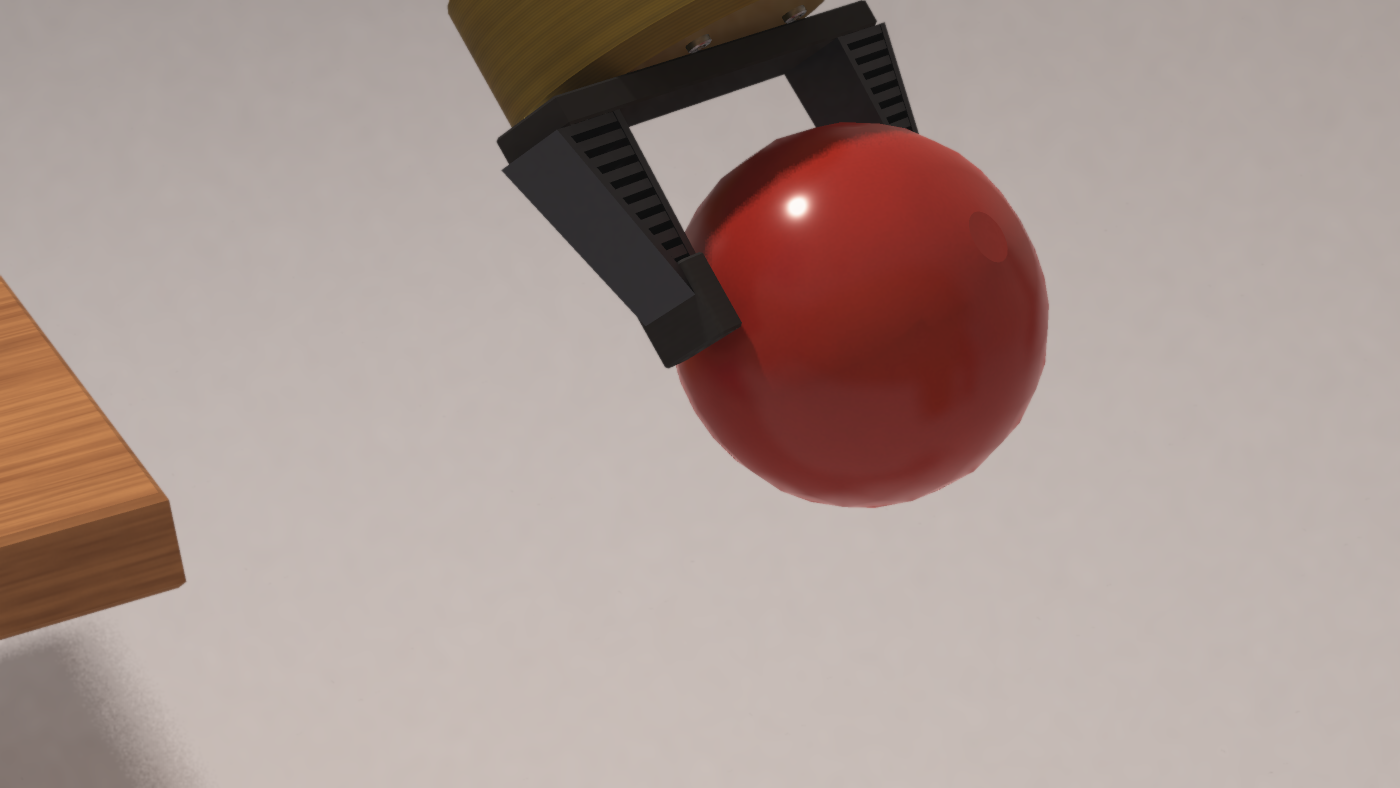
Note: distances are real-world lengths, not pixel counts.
Operator: Find the distance between the spot at (582, 59) and the spot at (677, 258).
Robot: 4.2 cm
Operator: Find the distance between the spot at (730, 266) and the spot at (770, 246).
Robot: 0.9 cm
Operator: Find the distance between the spot at (1379, 56) and the spot at (948, 657).
Robot: 135.1 cm
Operator: I'd like the distance from the camera to the spot at (677, 258).
Robot: 51.1 cm
Operator: Estimate how far from the lens the spot at (948, 657) is.
Robot: 185.6 cm
Operator: What is the distance between the camera and the spot at (582, 59)?
Robot: 51.8 cm
